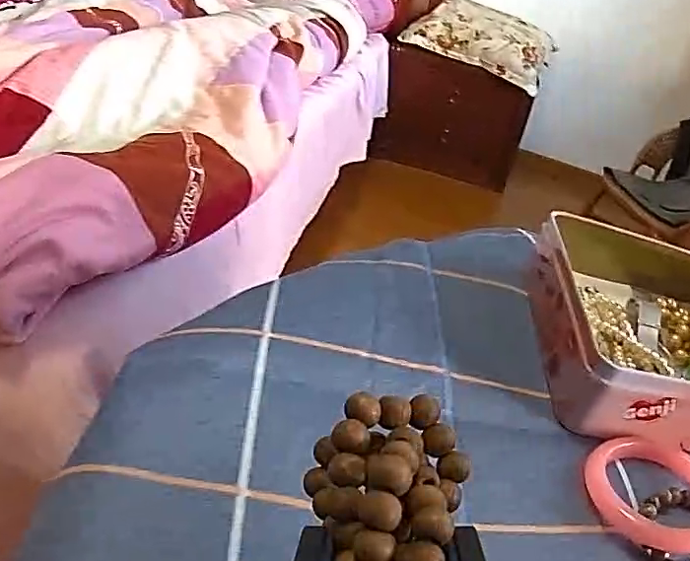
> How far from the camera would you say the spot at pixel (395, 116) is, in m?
Approx. 2.18 metres.
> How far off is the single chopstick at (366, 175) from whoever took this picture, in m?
No single chopstick in view, so I can't say.
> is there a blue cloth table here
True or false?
True.
